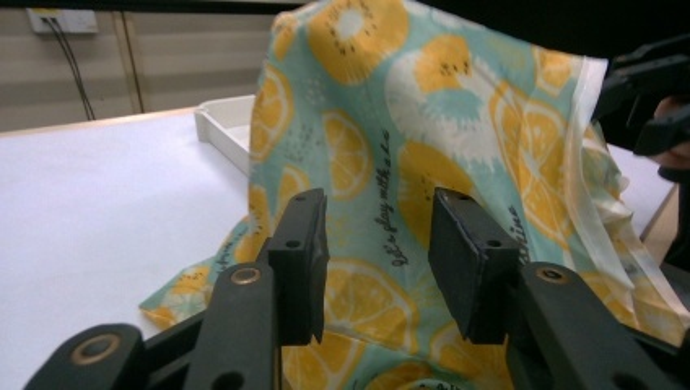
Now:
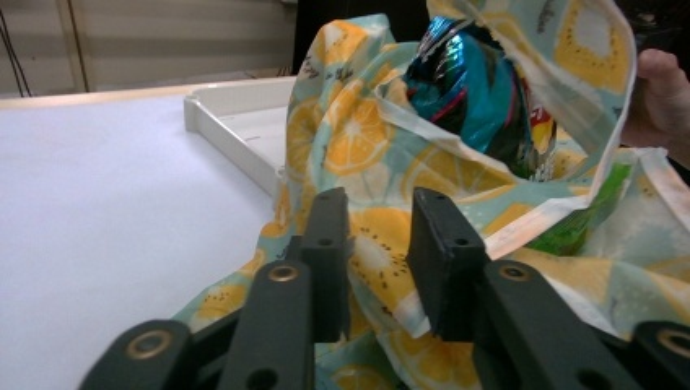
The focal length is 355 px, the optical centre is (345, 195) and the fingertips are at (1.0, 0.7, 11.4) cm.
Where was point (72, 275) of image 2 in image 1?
[74, 261]
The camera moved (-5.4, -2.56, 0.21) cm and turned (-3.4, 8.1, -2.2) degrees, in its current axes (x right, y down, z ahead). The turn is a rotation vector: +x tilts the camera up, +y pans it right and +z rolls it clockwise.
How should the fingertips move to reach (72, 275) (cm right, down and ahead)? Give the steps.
Match in image 1: (74, 261)
Lens distortion: small
Corrected for the turn = (74, 261) rotated by (3.4, -8.1, 2.2) degrees = (-15, 234)
Disparity in x = -15 - 72 = -87 px
Pixels from centre = -15 - 345 = -360 px
Depth = (focal length * move right - pixels from centre * move ahead) / disparity = (355 * (-5.4) - (-360) * 0.21) / (-87) = (-1917 - (-75.6)) / (-87) = -1841.4 / (-87) = 21.2 cm
Right of the camera ~ -16.5 cm
Down from the camera ~ 4.8 cm
From the fingertips = (right, down, depth) - fingertips = (-16.5, 4.8, 21.2) - (1.0, 0.7, 11.4) = (-17.5, 4.1, 9.8) cm
Between the fingers? no
